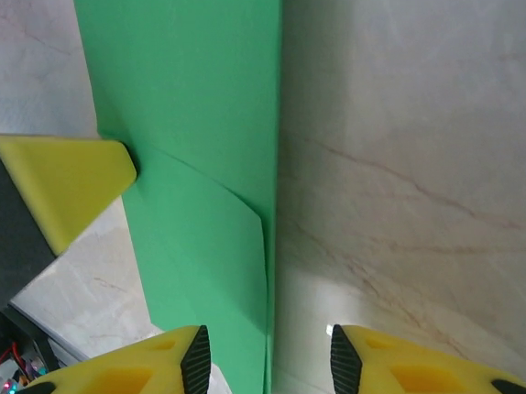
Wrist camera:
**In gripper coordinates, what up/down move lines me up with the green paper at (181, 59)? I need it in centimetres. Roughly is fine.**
The gripper should go 7 cm up.

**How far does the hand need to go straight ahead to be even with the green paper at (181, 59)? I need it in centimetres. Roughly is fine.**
4 cm.

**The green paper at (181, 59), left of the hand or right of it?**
The answer is left.

